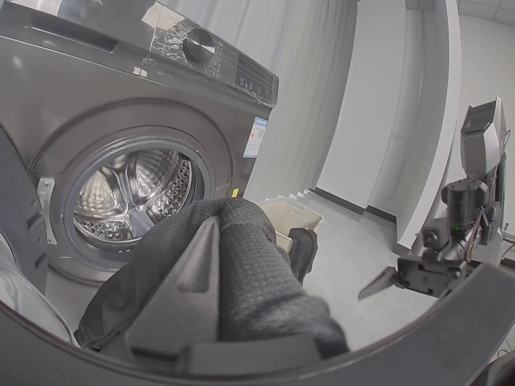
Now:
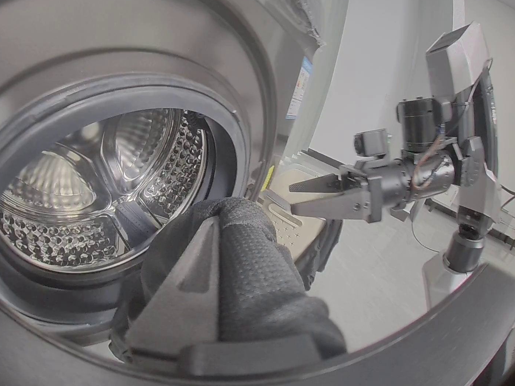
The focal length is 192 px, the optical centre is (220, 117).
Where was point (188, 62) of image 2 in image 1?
[171, 130]
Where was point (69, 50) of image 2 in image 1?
[126, 128]
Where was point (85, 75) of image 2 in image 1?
[131, 136]
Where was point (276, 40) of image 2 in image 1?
[225, 114]
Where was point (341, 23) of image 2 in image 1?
[346, 66]
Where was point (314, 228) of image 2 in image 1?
[284, 248]
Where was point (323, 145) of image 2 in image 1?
[332, 186]
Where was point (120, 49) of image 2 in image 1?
[144, 127]
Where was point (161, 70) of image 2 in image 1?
[159, 134]
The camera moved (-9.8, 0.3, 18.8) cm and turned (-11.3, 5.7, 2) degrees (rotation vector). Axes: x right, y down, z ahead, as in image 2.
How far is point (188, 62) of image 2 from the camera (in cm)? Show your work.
Match in image 1: (171, 130)
Lens distortion: small
Corrected for the turn = (171, 130) rotated by (11.3, -5.7, -2) degrees = (150, 94)
Parallax in x = 150 − 188 = -38 px
Pixels from centre = 150 − 220 = -70 px
Depth = (focal length × move right − pixels from centre × move ahead) / parallax = (192 × (-9.8) − (-70) × 18.8) / (-38) = (-1881.6 − (-1316)) / (-38) = -565.6 / (-38) = 14.9 cm
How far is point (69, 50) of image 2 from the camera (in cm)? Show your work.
Match in image 1: (126, 128)
Lens distortion: too large to triangulate
Depth ≈ 8.2 cm
